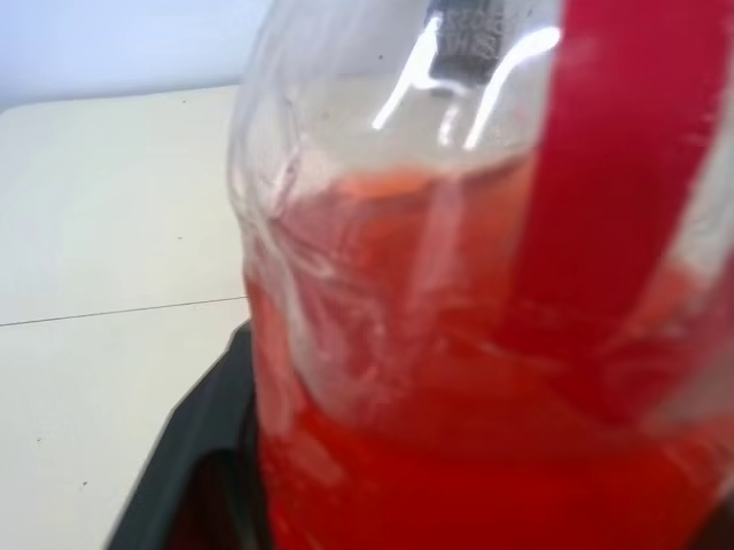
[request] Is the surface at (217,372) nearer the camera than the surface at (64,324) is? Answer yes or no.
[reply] Yes.
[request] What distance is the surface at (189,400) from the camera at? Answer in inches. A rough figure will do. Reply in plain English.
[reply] The distance between the lens and the surface at (189,400) is 3 inches.
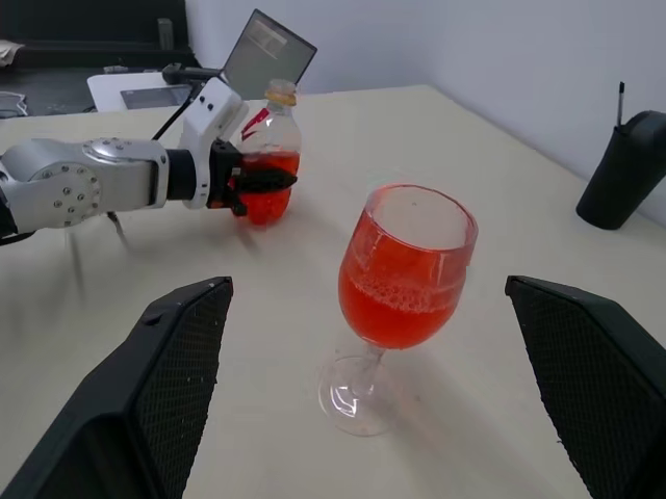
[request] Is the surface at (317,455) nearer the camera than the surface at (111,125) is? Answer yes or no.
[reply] Yes.
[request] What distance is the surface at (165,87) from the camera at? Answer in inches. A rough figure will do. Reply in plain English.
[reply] The distance between the lens and the surface at (165,87) is 40 inches.
